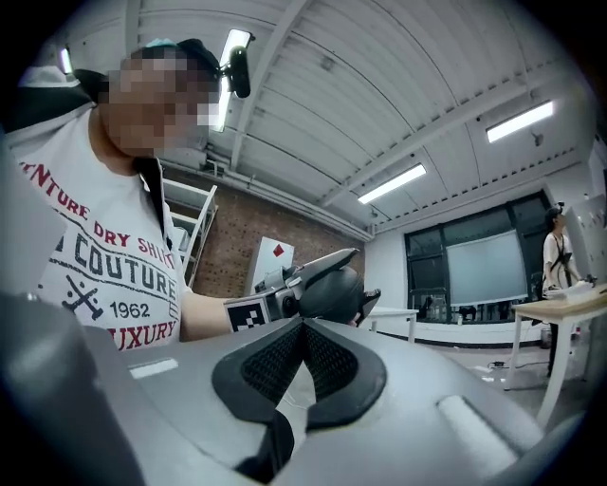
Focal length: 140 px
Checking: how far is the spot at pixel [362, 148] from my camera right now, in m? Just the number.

1.944

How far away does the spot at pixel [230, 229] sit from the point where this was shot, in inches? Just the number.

99.8

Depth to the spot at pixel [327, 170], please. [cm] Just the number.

250.8

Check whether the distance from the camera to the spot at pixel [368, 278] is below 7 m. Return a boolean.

true

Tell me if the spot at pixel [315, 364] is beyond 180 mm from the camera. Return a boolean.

false

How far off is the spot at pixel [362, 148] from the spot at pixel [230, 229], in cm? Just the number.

269.9

